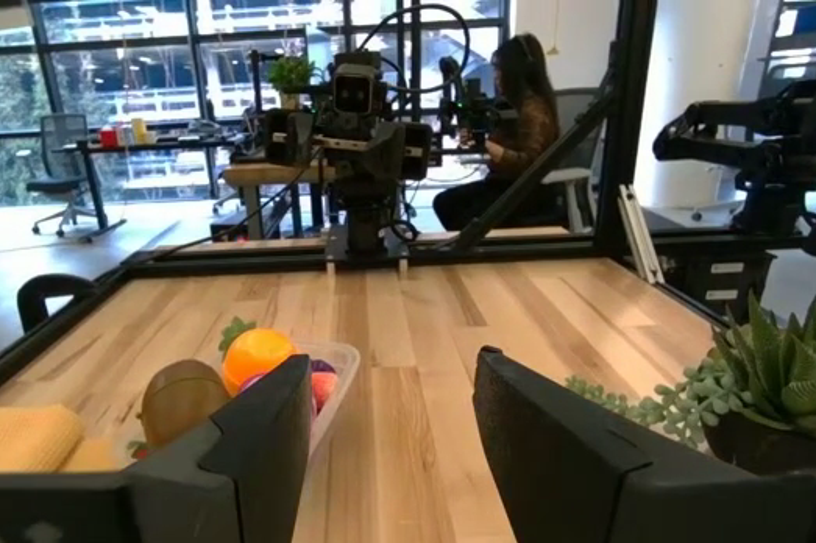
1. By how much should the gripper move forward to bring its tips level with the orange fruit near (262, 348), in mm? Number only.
213
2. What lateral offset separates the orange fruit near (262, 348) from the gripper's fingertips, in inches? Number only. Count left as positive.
2.6
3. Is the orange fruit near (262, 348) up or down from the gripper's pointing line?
down
